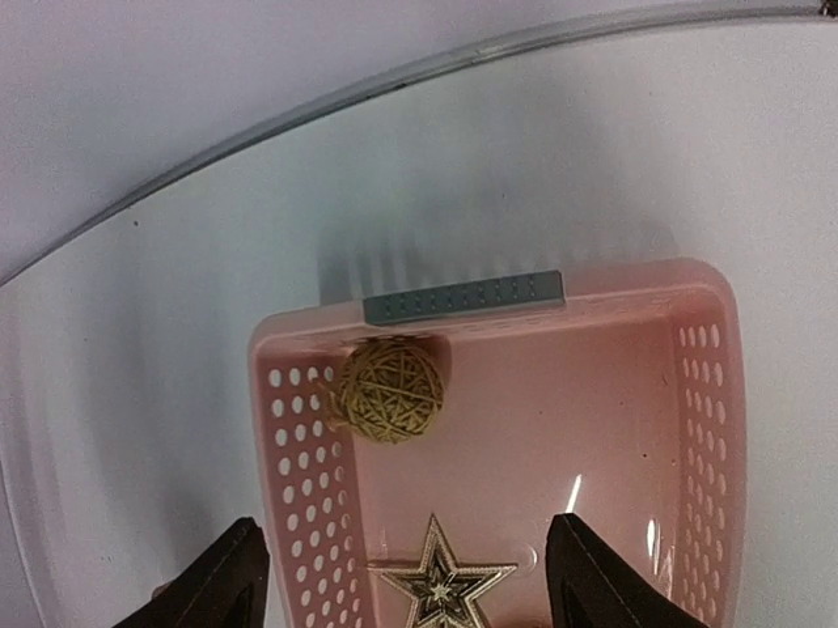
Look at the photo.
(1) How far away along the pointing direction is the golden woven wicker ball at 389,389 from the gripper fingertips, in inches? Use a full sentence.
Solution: Only counting the approach direction, the golden woven wicker ball at 389,389 is forward of the fingertip plane by 4.5 inches.
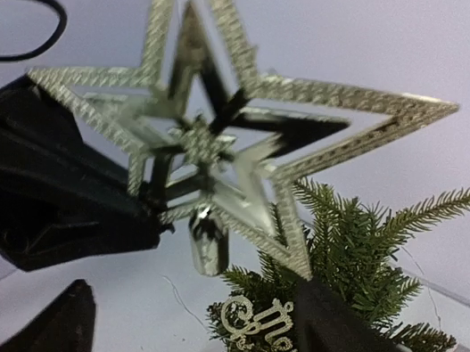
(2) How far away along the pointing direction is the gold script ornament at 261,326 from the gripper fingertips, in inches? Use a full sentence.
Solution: Only counting the approach direction, the gold script ornament at 261,326 is forward of the fingertip plane by 1.5 inches.
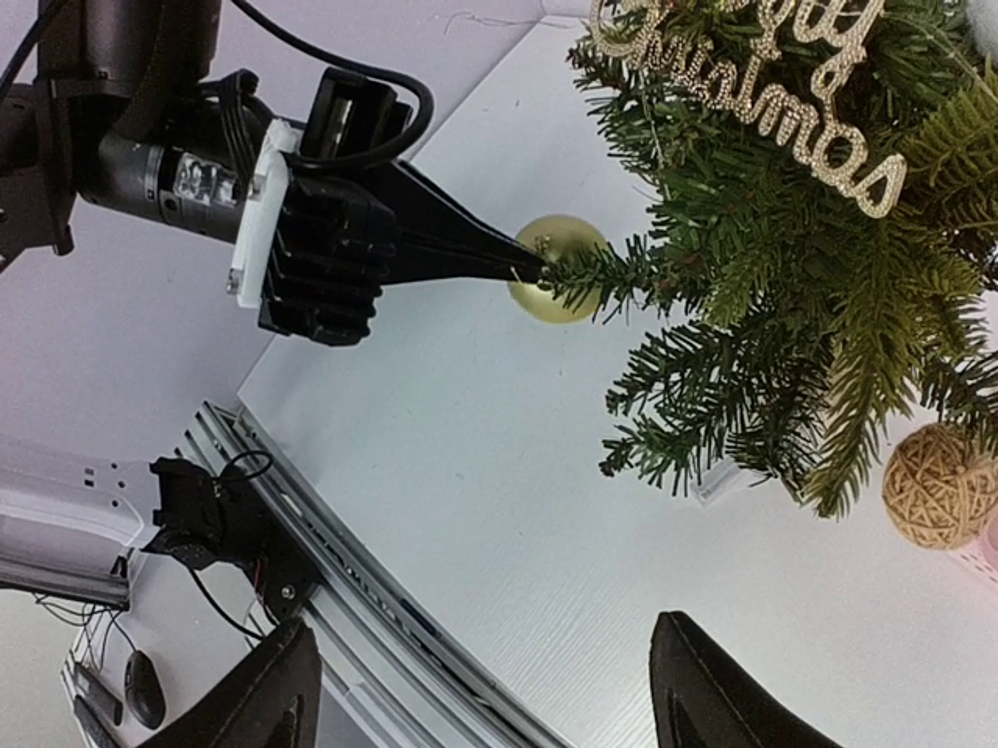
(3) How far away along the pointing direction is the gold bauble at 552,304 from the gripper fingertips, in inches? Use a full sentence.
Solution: Only counting the approach direction, the gold bauble at 552,304 is forward of the fingertip plane by 6.4 inches.
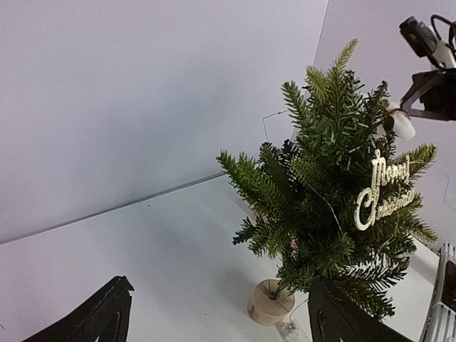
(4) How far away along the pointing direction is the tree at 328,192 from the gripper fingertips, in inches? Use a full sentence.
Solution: Only counting the approach direction, the tree at 328,192 is forward of the fingertip plane by 3.5 inches.
